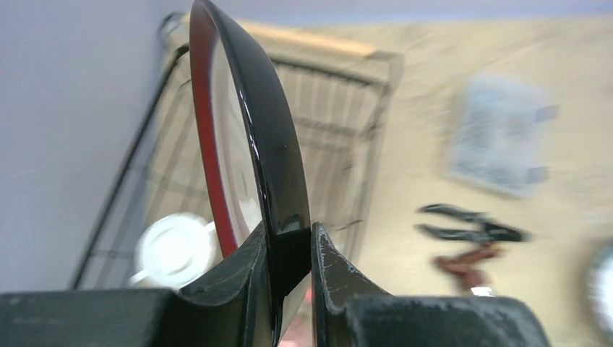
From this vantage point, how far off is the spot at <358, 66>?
61.0 cm
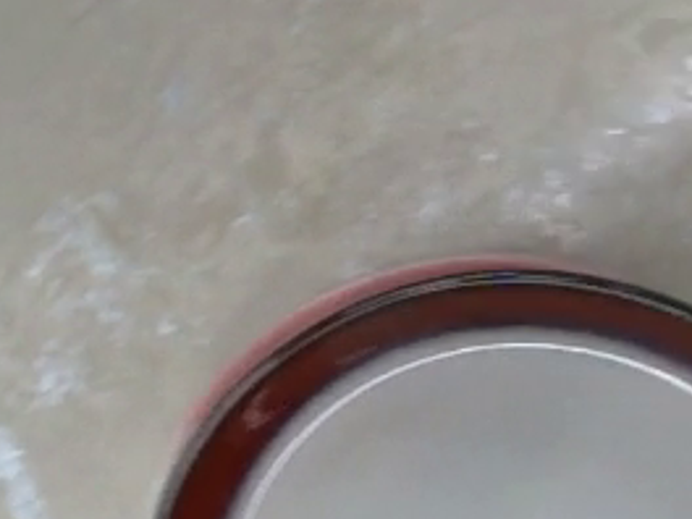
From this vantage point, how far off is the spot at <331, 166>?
35.2 cm
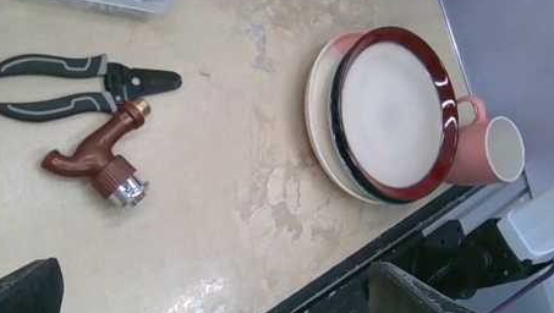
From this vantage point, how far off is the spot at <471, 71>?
87.6 cm
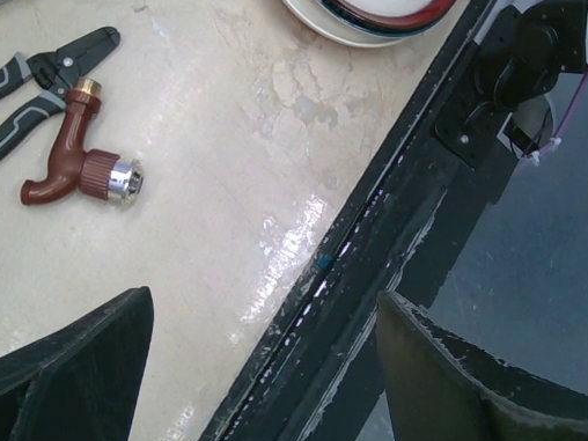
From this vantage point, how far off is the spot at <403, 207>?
51.1 cm
